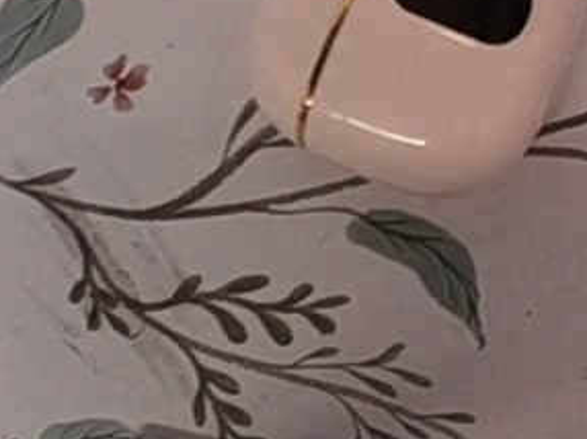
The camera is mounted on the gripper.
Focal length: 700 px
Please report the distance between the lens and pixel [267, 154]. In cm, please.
11.5 centimetres.
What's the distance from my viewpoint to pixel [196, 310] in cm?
11.4 centimetres.
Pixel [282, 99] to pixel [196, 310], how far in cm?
3.9 centimetres.
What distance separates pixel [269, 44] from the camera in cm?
9.5 centimetres.
